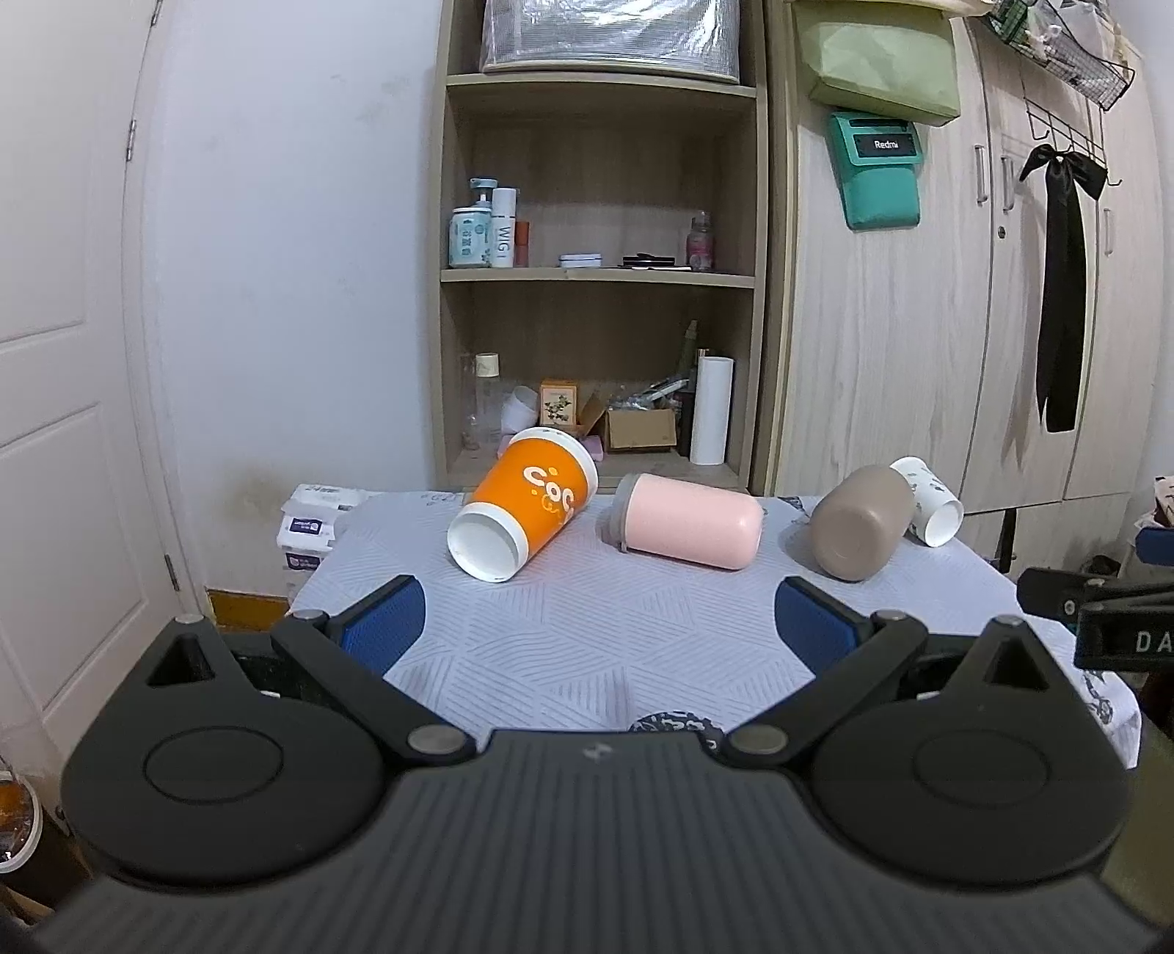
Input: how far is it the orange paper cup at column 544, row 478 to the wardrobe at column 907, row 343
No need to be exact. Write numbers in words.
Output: Six hundred thirty-five millimetres
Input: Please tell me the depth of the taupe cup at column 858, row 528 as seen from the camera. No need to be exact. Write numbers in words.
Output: Three hundred eighty-two millimetres
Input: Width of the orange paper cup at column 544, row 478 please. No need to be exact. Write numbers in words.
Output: Seventy millimetres
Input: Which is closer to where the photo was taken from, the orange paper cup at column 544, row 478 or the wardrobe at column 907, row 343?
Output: The orange paper cup
